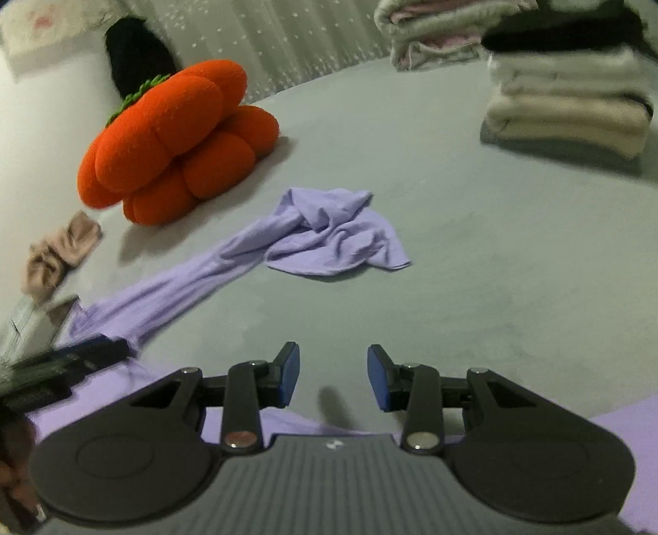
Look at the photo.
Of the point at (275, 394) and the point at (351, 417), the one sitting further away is the point at (351, 417).
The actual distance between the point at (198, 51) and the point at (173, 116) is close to 2.337 metres.
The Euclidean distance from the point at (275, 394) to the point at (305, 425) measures 0.091 metres.
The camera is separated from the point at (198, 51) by 1.914 metres.
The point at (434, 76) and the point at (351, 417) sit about 0.786 metres from each other.
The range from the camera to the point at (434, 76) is 0.645 metres.
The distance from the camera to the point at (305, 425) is 0.165 metres.
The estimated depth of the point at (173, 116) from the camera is 0.373 metres.
